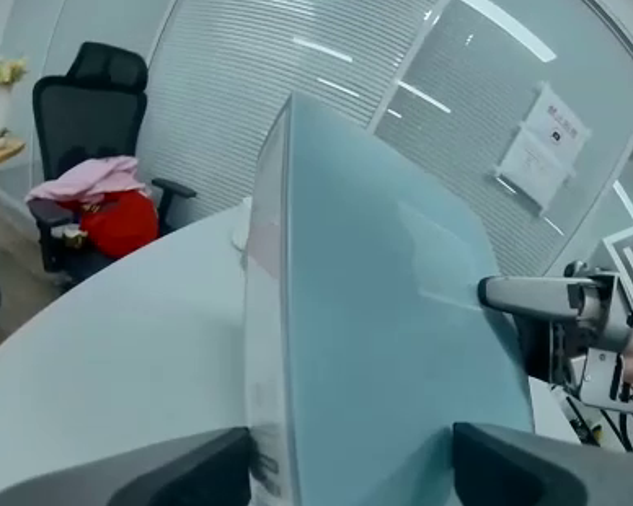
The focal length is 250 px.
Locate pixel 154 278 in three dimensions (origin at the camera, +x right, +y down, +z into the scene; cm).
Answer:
(-23.5, 2.8, 33.1)

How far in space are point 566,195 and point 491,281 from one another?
1245 mm

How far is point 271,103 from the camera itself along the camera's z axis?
96.2 cm

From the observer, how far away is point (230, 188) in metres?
1.099

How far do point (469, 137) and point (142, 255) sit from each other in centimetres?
111.3

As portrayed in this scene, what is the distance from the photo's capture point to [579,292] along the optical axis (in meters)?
0.122

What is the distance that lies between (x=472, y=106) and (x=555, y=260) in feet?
2.743

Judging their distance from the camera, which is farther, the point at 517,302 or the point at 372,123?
the point at 372,123

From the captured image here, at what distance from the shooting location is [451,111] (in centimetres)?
85.5

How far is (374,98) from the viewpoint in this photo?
891mm

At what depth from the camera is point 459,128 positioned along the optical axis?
0.867 meters

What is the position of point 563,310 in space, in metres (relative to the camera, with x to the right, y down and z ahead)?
(0.179, 0.033, 0.125)

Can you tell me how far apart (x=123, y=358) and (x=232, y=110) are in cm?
106.2

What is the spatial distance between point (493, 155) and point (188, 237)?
1.108 m

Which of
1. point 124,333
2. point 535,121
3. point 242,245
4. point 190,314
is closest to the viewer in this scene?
point 124,333

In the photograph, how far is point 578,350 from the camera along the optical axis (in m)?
0.129

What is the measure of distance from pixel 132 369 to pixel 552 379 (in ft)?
1.339

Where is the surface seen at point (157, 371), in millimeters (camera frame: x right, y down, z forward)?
(-162, 109, 208)

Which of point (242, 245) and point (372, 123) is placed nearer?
point (242, 245)

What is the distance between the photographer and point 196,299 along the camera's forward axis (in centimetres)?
32.6

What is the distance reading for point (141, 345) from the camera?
0.227m

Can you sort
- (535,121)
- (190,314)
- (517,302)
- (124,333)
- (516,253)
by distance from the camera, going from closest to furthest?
(517,302), (124,333), (190,314), (535,121), (516,253)

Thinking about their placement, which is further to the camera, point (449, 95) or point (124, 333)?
point (449, 95)
